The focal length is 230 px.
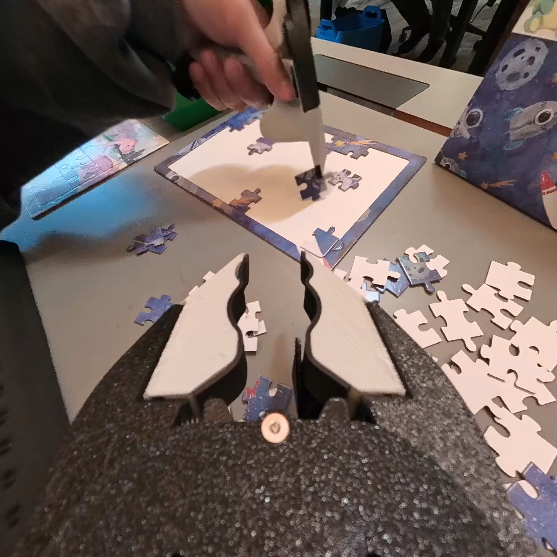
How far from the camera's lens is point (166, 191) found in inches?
12.21

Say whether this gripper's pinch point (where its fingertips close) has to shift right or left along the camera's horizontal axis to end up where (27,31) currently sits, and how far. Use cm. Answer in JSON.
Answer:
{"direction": "left", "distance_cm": 16.0}

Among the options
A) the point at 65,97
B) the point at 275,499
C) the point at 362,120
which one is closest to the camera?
the point at 275,499

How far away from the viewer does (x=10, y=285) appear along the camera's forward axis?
0.776 ft

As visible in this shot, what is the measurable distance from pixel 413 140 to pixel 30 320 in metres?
0.477

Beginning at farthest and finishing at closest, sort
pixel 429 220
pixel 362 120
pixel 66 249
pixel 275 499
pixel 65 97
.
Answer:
pixel 362 120
pixel 66 249
pixel 429 220
pixel 65 97
pixel 275 499

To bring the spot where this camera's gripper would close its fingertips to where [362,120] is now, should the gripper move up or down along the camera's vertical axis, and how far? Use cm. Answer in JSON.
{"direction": "up", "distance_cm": 21.9}

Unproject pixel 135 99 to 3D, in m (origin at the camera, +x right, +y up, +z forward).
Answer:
(-0.120, 0.150, 0.196)

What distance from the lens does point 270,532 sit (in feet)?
0.126

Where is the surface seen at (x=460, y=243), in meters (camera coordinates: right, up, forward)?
(0.174, 0.034, 0.224)

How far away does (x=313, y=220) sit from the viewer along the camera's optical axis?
0.845 ft

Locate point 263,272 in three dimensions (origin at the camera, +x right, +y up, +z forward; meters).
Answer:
(-0.015, 0.006, 0.230)

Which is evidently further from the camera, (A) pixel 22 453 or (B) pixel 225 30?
(B) pixel 225 30

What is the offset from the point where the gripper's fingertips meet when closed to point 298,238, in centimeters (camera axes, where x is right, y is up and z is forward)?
(2.2, 2.8, 9.5)

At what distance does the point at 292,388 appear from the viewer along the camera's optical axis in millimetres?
175

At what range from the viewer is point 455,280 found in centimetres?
20.6

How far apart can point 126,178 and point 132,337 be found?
0.247 m

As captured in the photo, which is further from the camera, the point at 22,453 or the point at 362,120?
the point at 362,120

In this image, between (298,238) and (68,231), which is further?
(68,231)

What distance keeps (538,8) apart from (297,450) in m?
0.340

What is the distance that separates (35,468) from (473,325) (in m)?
0.322

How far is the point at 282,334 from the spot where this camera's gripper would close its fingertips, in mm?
76

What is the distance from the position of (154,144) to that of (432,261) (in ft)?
1.381

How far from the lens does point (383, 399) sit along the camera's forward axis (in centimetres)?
6.1

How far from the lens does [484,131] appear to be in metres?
0.234

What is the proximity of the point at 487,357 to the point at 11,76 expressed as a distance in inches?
15.17

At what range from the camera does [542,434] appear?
146 mm
